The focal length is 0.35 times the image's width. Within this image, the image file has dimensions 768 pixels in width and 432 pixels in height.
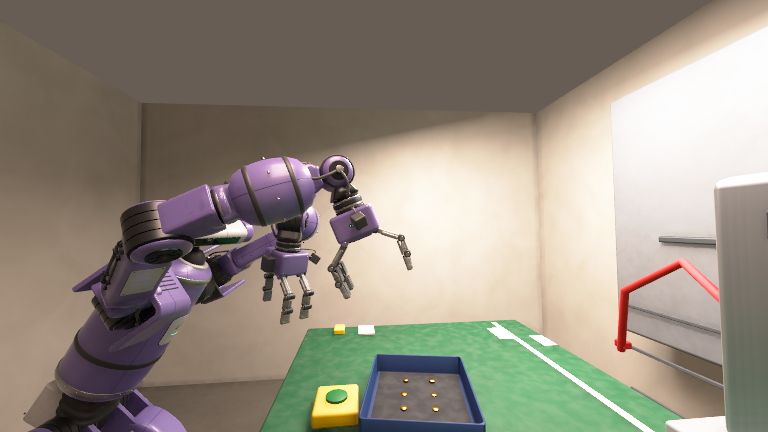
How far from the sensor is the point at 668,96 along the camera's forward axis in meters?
1.366

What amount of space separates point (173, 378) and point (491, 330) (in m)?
2.609

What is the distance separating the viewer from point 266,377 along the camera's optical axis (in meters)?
2.504

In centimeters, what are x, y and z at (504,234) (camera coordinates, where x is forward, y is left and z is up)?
(275.1, -114.4, -17.6)

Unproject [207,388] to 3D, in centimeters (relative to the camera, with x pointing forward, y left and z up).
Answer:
(237.9, 144.9, -141.7)

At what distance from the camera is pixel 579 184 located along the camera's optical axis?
228.1cm

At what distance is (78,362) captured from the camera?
791mm

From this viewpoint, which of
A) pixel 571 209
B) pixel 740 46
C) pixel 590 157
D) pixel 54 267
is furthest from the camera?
pixel 571 209

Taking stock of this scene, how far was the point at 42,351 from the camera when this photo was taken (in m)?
1.690

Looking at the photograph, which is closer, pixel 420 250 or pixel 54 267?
pixel 54 267

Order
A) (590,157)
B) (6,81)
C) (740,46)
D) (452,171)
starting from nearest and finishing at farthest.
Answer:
(740,46) < (6,81) < (590,157) < (452,171)

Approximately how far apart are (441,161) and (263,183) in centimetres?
238.3

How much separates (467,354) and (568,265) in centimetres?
159.0

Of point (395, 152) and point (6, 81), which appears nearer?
point (6, 81)

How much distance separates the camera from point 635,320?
1.537 meters

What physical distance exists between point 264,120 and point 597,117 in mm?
2663

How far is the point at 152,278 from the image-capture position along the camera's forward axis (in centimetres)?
59.7

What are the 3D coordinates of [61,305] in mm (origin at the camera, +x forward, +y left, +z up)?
(1801, 2005, -556)

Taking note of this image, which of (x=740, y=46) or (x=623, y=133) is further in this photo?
(x=623, y=133)

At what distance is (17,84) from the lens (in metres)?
1.577

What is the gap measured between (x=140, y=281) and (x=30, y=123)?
1.951 metres

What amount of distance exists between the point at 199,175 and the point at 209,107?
1.987ft

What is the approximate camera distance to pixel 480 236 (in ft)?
8.953
